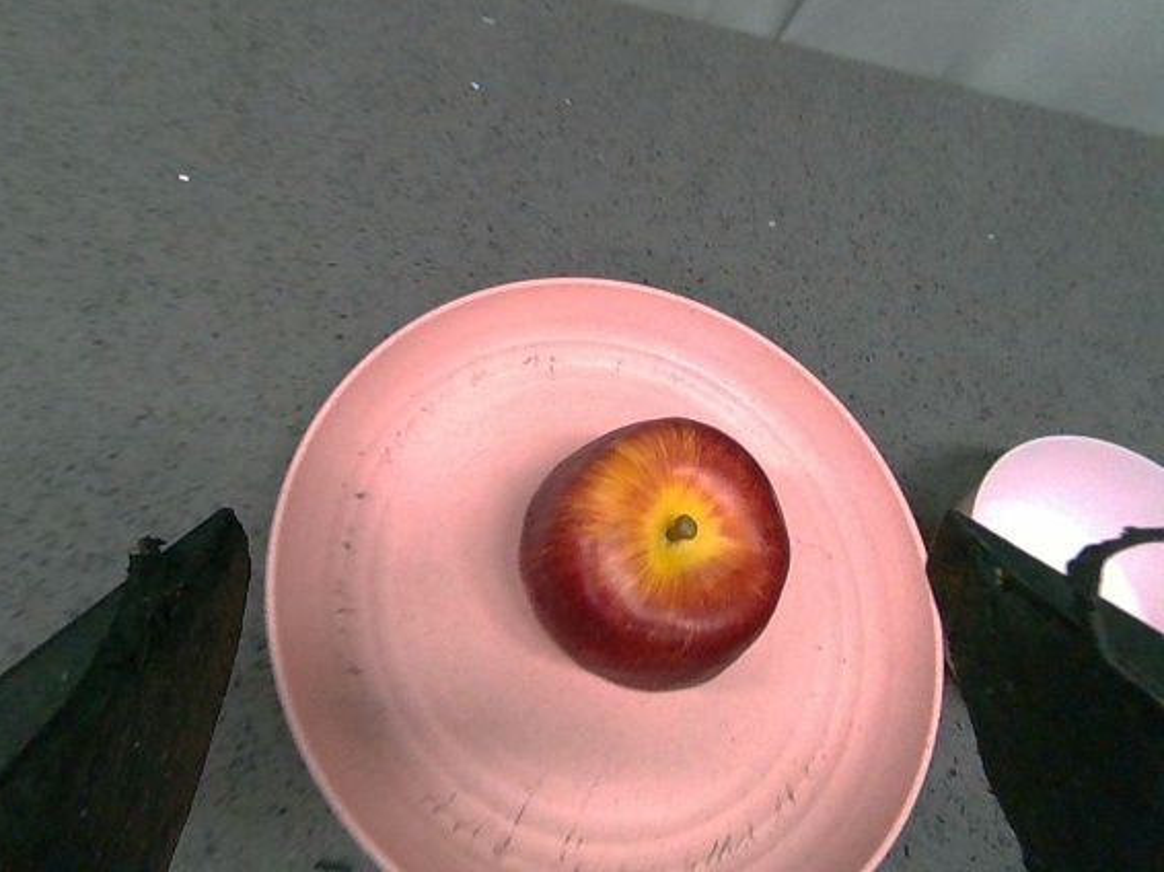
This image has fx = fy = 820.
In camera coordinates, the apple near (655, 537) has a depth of nine inches.
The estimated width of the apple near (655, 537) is three inches.
